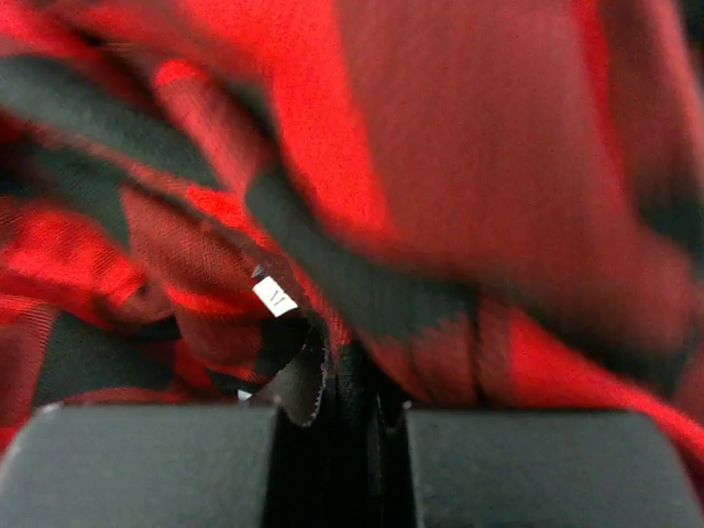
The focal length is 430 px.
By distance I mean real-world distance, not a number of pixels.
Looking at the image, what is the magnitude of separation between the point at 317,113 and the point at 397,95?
0.062ft

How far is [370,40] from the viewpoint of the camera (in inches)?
3.83

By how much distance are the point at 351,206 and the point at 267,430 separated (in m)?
0.069

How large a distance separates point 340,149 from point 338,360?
0.158ft

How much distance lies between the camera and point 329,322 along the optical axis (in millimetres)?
98

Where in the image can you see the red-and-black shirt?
[440, 165]

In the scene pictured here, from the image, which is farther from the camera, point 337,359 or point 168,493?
point 337,359

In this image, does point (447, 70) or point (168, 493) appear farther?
point (447, 70)

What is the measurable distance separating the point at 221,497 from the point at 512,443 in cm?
2.2

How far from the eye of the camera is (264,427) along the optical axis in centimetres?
3.8

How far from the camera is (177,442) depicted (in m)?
0.032

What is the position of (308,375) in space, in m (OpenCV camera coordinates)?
(-0.010, 0.023, 0.092)

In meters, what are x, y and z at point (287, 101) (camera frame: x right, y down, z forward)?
(-0.016, -0.040, 0.102)

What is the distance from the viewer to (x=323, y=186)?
102 mm

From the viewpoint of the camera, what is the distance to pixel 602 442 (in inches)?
1.27

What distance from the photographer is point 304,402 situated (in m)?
0.078

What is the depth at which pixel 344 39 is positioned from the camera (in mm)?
98

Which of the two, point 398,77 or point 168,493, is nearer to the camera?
point 168,493
